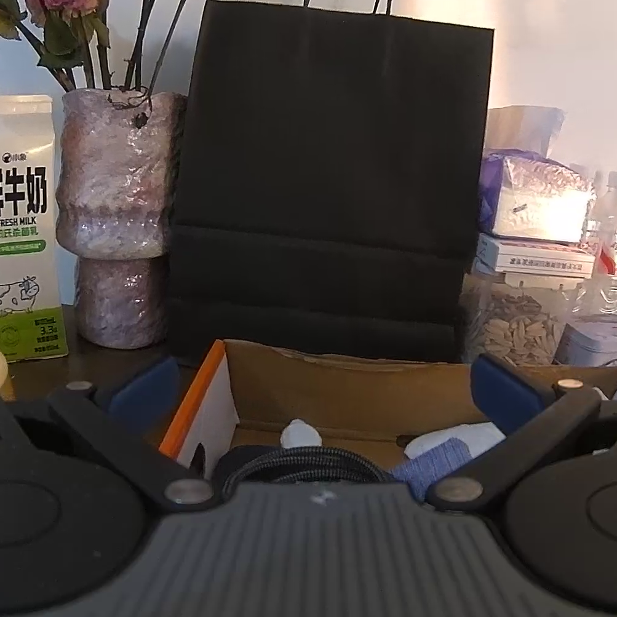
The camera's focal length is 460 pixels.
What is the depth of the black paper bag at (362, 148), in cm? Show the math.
Real size ≈ 24.9 cm
Edge pixels: (184, 133), (480, 159)
Size in the image = √((480 − 184)² + (159 − 133)²) = 297 px
Distance = focal length × real size ÷ size in the image = 460 × 24.9 ÷ 297 = 38.6 cm
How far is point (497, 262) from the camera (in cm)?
34.6
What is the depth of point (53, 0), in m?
0.264
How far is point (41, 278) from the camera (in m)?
0.343
